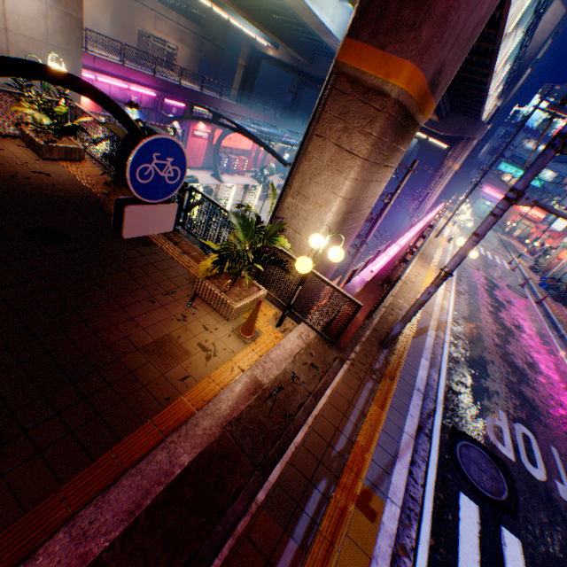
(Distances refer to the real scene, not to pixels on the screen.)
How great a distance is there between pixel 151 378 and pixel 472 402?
7552mm

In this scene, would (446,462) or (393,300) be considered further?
(393,300)

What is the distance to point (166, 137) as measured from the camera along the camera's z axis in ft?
6.98

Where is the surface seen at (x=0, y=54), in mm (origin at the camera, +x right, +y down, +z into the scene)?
(-12426, -10053, 12445)

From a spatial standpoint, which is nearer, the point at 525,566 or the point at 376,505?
the point at 376,505

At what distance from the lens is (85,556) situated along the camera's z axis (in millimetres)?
2449

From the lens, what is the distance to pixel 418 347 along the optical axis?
7.83 m

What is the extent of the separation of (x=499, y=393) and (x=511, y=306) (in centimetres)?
1012

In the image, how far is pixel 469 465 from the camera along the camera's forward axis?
5.52m

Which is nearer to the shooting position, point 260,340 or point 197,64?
point 260,340

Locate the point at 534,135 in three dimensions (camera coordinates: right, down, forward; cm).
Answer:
(4383, -2574, 4947)

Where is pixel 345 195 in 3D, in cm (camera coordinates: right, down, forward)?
(128, -180, 579)

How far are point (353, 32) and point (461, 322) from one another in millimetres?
10217

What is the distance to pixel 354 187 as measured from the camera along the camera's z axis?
5.77m

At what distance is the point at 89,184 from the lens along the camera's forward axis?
744 cm

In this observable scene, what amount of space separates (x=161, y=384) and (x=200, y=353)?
80 cm

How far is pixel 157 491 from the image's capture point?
2988 mm

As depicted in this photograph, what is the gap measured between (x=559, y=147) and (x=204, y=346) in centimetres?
663

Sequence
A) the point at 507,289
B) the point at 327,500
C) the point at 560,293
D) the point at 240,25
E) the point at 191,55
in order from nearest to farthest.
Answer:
the point at 327,500 → the point at 507,289 → the point at 560,293 → the point at 240,25 → the point at 191,55

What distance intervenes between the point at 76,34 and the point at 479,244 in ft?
115

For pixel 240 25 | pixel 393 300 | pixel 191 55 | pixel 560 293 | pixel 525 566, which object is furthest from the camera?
pixel 191 55

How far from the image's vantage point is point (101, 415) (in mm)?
3387

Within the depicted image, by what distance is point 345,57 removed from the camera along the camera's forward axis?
16.1 ft
